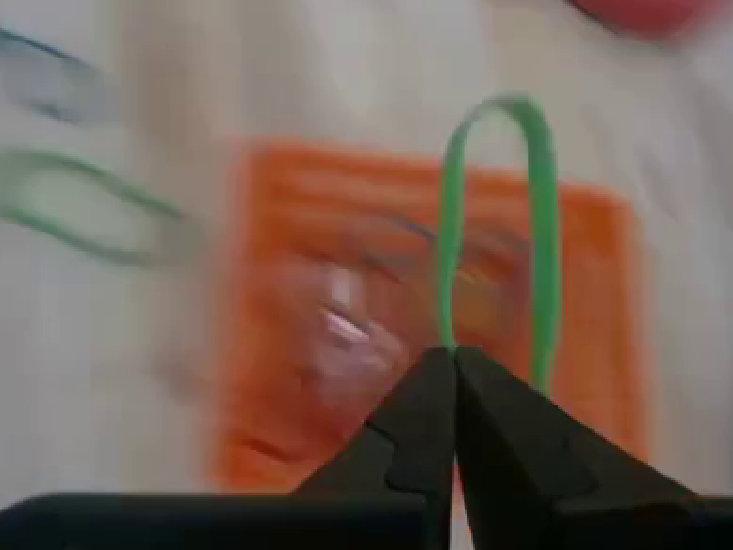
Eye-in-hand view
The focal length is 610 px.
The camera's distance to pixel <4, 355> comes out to 225 mm.
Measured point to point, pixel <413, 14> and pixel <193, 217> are 153 mm apart.
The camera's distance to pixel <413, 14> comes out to 306 mm.
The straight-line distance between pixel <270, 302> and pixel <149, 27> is 132 mm.
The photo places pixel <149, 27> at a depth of 269 mm.
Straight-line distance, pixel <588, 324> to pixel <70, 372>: 201 mm.
